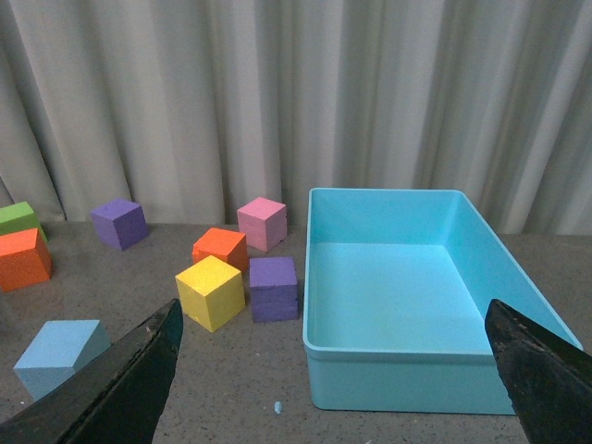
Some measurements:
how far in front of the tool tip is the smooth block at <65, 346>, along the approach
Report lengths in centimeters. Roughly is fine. About 18 centimeters
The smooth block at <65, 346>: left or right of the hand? Left
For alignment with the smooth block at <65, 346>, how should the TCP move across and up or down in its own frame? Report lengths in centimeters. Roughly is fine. 24 centimeters left, 21 centimeters down
